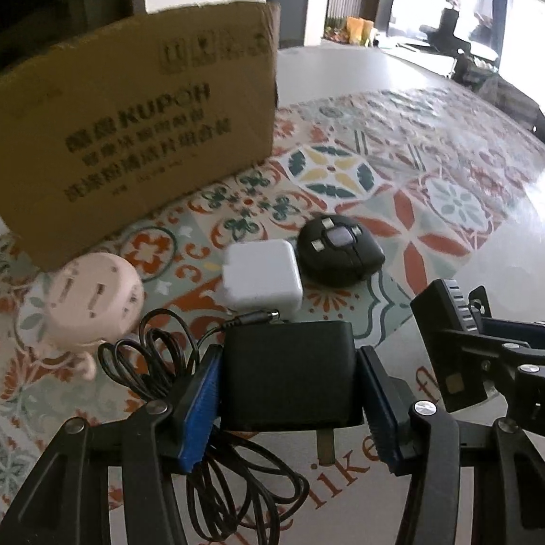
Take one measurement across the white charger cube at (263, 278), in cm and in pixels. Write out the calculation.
Physical span ≈ 4.3 cm
Edge pixels: (222, 278), (300, 278)
Apparent span = 300 - 222 = 78 px
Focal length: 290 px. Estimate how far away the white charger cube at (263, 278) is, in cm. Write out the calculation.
Distance from the camera = focal length · physical span / apparent span = 290 · 4.3 / 78 = 16.0 cm
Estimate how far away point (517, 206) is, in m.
0.276
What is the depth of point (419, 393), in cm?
15.9
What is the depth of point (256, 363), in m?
0.103
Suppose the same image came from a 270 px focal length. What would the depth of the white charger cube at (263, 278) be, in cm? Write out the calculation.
Distance from the camera = focal length · physical span / apparent span = 270 · 4.3 / 78 = 14.9 cm
